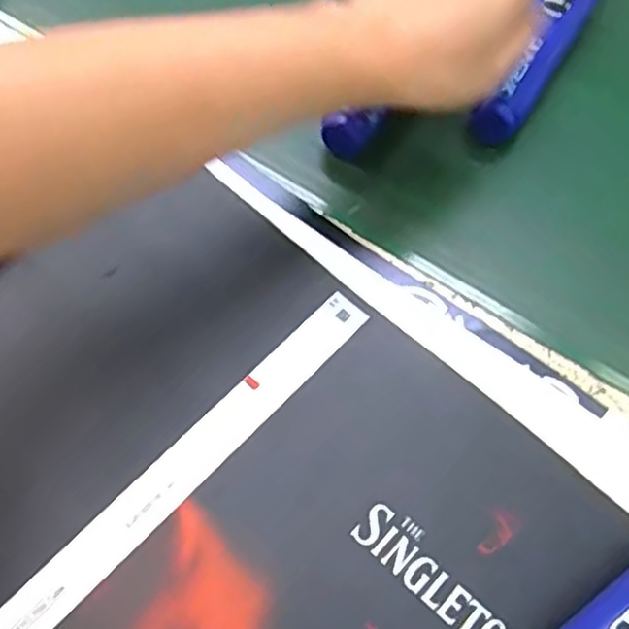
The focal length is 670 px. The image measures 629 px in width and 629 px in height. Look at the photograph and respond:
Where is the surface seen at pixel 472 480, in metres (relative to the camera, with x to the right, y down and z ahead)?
(0.077, 0.081, 0.324)

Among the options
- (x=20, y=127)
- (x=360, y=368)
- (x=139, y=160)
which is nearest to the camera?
(x=20, y=127)

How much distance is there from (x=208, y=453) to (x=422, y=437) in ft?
0.35

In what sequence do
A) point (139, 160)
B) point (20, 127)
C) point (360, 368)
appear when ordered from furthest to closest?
1. point (360, 368)
2. point (139, 160)
3. point (20, 127)

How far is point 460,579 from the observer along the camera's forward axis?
0.30m

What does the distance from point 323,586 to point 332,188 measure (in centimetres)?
24.0

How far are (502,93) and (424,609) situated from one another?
0.30m

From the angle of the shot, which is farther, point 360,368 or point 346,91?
point 360,368

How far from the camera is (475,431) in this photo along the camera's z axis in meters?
0.34

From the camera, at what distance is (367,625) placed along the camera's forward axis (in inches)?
11.47

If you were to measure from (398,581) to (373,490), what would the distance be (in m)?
0.04

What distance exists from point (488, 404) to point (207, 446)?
5.67 inches

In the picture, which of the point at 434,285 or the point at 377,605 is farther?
the point at 434,285

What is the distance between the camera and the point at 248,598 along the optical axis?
29.2 centimetres

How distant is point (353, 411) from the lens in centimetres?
34.0

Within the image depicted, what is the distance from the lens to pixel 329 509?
316 mm

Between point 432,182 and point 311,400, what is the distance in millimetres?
179

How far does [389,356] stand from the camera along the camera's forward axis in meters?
0.35

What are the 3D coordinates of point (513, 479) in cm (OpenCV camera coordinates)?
(9.7, 8.0, 32.4)

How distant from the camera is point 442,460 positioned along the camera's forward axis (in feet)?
1.08

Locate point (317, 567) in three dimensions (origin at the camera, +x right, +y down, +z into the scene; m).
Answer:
(0.002, 0.118, 0.302)

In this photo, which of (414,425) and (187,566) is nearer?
(187,566)

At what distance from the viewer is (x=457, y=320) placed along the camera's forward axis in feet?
1.20
